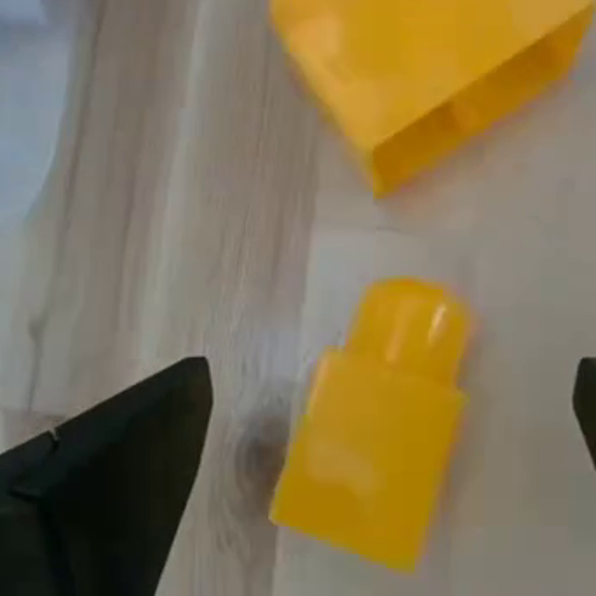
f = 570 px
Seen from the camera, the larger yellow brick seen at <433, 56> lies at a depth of 126 mm.
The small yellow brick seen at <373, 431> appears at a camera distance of 125 mm.
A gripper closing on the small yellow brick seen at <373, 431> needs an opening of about 34 mm.
